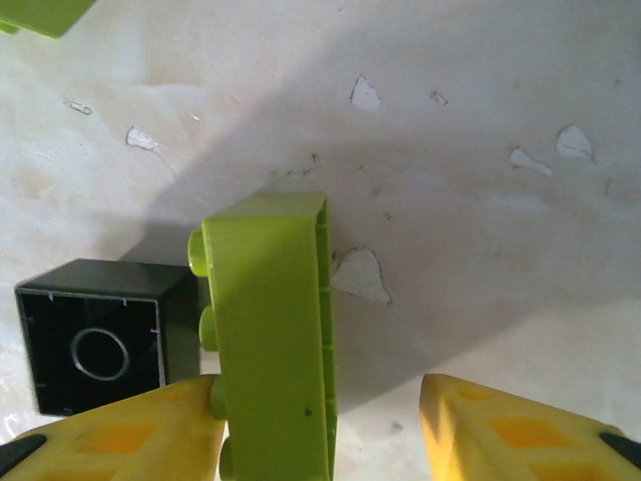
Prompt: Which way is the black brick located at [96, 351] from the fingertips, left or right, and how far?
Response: left by 5.1 cm

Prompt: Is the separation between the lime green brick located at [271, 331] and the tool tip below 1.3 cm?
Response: no

